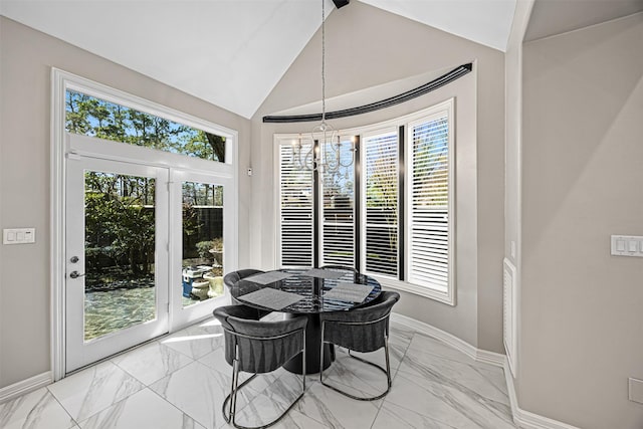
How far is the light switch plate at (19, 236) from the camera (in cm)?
218.8
